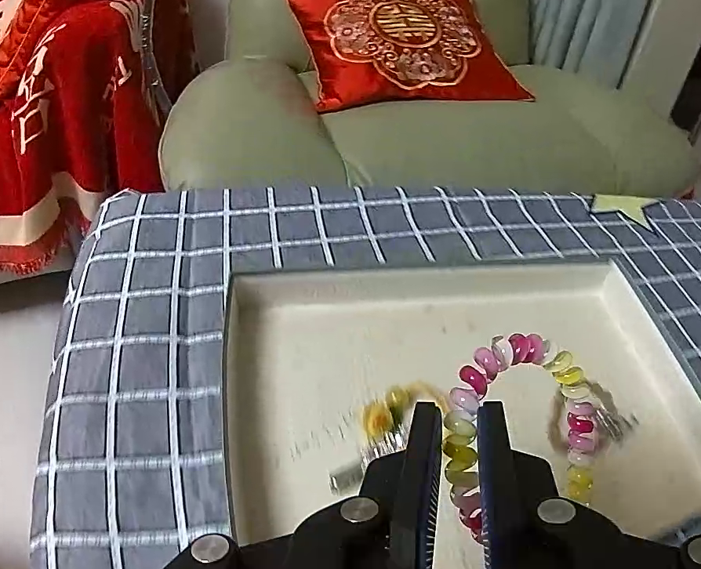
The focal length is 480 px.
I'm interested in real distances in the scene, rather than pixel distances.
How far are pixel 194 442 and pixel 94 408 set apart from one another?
68 millimetres

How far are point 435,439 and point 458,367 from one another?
0.207m

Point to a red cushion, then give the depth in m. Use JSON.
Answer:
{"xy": [404, 39], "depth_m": 0.828}

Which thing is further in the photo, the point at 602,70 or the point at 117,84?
the point at 602,70

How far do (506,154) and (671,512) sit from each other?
23.57 inches

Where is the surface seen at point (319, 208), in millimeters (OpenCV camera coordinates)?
(-28, -65, 418)

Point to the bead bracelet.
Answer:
[518,353]

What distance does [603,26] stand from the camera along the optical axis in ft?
3.187

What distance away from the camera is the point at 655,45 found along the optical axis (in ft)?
3.276

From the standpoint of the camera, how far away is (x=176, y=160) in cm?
58.8

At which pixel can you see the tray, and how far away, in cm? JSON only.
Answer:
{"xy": [267, 384], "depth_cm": 28.5}

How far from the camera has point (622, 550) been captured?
56 mm

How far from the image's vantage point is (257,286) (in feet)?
1.032

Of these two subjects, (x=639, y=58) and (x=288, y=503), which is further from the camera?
(x=639, y=58)

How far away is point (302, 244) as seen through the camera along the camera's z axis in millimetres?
386

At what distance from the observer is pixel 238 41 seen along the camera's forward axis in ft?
3.277

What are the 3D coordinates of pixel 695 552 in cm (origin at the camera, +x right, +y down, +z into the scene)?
(4.9, 4.1, 5.0)

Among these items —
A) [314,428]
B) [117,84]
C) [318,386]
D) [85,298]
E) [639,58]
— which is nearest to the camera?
[314,428]

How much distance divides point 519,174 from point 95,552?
69.5 centimetres

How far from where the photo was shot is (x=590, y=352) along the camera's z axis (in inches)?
12.47
